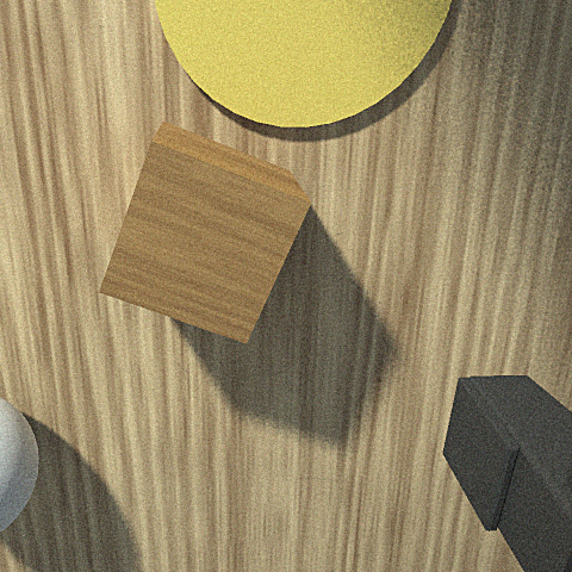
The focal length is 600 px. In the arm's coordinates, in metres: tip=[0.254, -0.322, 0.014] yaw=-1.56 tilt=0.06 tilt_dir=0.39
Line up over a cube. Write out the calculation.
Cube: pixel (205, 234)
Where the gripper would land: (200, 229)
Error right in the picture ≈ 0.002 m
Error up in the picture ≈ -0.001 m
Picture right, in the arm's axes = (cos(yaw), sin(yaw)) = (cos(-1.56), sin(-1.56)) = (0.011, -1.000)
Picture up, in the arm's axes = (-sin(yaw), cos(yaw)) = (1.000, 0.011)
Move = error right × picture right + error up × picture up = 0.002 × (0.011, -1.000) + (-0.001) × (1.000, 0.011) = (-0.001, -0.002) m
Goal = tip + move = (0.254, -0.322) + (-0.001, -0.002) = (0.253, -0.324) m
Distance to move = √((-0.001)² + (-0.002)²) = 0.002 m
Lined up to begin with (within 0.02 m)? 0.002 < 0.02, so yes
